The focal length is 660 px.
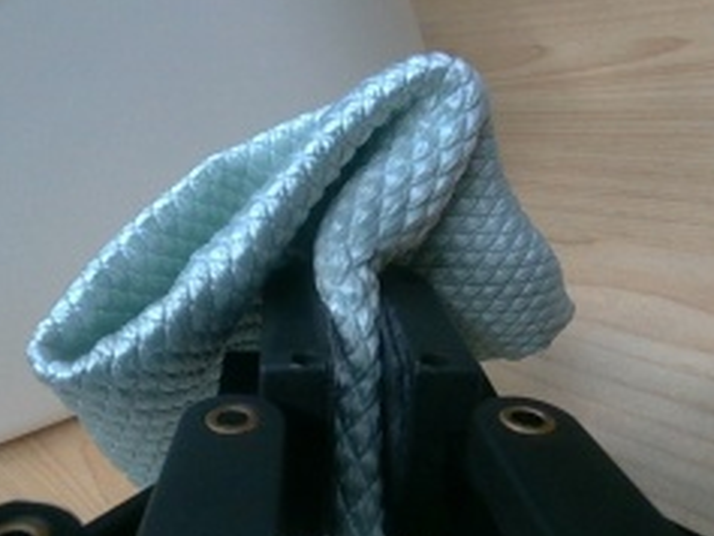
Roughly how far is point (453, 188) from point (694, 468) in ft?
0.35

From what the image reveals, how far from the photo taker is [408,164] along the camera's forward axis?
0.312 ft

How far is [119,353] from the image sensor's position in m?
0.09

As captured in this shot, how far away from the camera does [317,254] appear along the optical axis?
0.315ft

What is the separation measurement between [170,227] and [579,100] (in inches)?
7.89

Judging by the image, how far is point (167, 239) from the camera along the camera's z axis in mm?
96

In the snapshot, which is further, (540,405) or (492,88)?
(492,88)

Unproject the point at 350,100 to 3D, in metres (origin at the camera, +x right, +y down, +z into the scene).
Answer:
(-0.001, -0.024, 0.095)

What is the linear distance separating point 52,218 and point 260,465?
0.14 metres

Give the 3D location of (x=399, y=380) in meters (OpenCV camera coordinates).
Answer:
(0.005, 0.014, 0.081)

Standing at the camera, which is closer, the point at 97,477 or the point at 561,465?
the point at 561,465

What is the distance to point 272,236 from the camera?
0.304 feet

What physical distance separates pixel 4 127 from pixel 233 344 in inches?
4.01

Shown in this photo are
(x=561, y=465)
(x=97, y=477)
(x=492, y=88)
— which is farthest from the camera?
(x=492, y=88)

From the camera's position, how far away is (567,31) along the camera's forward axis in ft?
0.93

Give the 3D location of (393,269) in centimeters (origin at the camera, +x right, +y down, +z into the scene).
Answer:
(0.5, 0.0, 10.1)

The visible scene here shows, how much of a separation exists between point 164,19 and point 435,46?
196 mm

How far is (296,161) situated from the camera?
95 millimetres

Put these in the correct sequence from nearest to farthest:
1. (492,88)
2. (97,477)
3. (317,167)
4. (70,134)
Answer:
(317,167), (70,134), (97,477), (492,88)

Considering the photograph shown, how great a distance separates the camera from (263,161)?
0.321ft

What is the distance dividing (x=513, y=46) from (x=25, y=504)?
277mm

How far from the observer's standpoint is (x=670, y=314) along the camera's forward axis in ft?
0.62

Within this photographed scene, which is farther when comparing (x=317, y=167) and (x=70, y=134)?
(x=70, y=134)
